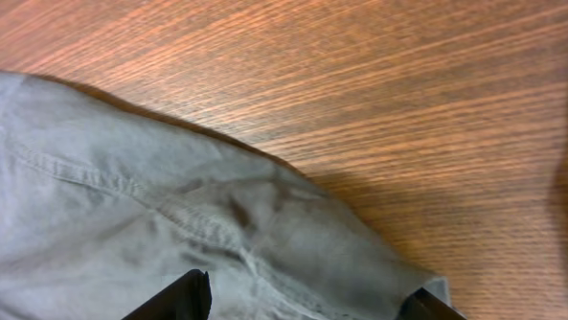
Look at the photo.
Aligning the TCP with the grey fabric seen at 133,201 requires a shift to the left.
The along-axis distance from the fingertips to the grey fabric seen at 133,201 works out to 3 inches.
